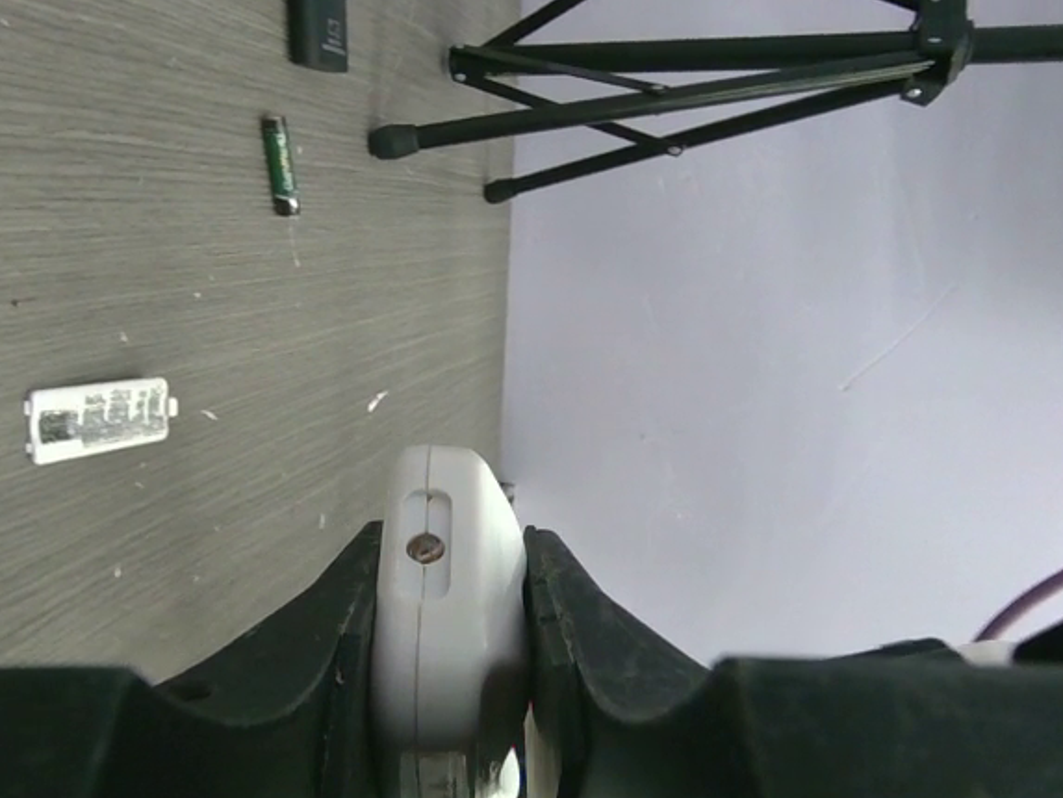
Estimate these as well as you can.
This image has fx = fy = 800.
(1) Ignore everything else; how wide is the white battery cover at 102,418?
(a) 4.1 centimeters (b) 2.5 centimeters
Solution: (b)
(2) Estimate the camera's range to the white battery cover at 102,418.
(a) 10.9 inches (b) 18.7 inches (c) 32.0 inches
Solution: (a)
